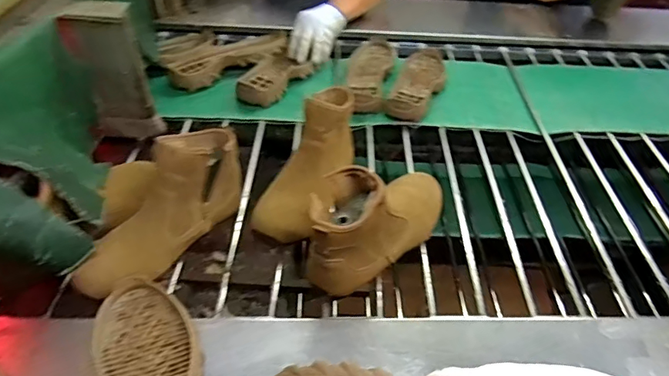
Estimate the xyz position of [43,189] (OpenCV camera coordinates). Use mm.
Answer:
(-331, 3, 575)

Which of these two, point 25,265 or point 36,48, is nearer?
point 25,265

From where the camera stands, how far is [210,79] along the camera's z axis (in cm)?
101.3

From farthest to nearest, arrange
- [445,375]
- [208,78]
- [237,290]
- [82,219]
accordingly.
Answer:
[208,78], [237,290], [82,219], [445,375]

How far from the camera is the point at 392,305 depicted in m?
1.020

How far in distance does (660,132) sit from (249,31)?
93.6 cm

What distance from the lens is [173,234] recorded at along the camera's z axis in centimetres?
64.8

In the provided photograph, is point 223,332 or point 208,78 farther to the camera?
point 208,78

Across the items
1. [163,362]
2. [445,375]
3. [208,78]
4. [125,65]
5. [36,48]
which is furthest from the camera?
[208,78]

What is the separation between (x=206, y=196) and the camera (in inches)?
26.52

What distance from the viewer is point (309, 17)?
1.097 metres

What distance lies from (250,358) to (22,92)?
43.6 centimetres

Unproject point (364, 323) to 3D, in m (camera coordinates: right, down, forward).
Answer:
(0.038, 0.165, 0.577)

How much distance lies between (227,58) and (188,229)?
0.504 meters

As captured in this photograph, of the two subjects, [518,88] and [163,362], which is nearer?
[163,362]

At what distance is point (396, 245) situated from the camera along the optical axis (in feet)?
2.150

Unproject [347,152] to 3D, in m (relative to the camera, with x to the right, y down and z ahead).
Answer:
(0.024, -0.057, 0.802)

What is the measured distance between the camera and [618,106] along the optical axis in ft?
3.373

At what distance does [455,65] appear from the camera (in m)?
1.090

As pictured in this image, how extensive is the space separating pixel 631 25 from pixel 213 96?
1.089 metres

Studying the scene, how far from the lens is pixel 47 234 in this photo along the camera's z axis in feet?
1.866

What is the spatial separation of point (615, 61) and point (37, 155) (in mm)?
1258

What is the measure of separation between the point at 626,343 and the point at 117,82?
0.828 m
